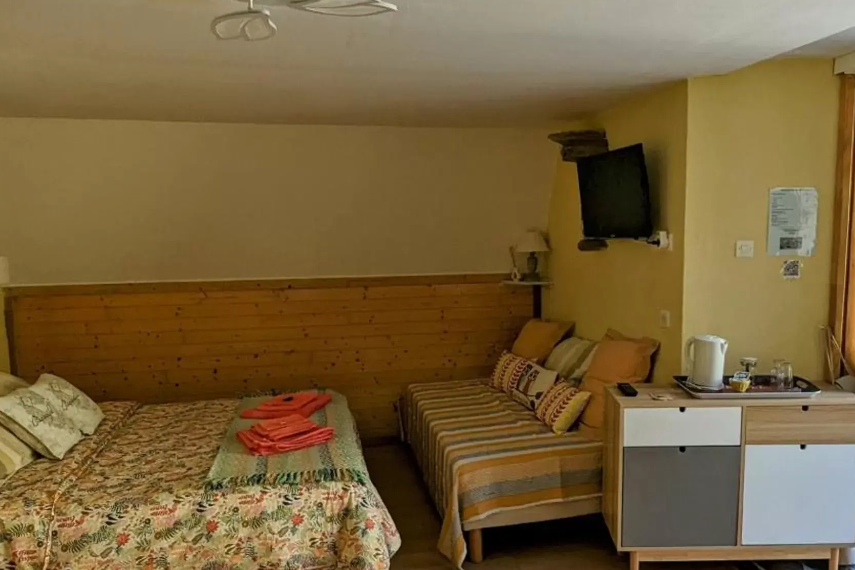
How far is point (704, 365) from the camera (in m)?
3.164
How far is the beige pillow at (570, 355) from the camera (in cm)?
439.5
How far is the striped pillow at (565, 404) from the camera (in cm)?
380.1
